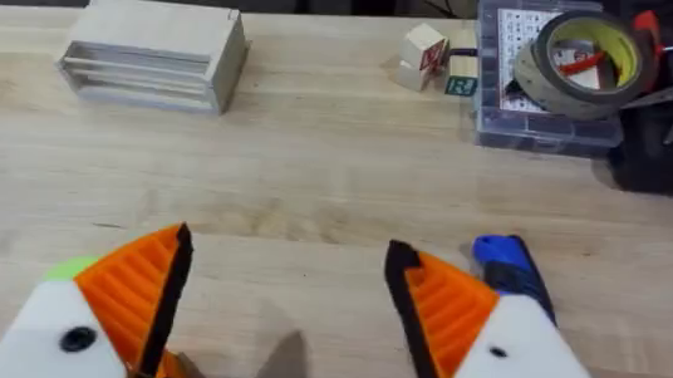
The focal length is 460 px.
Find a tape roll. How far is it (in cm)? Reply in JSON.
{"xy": [570, 99], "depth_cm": 42.0}
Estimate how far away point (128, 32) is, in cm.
51.1
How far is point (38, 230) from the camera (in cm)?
46.5
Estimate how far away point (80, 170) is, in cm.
49.6
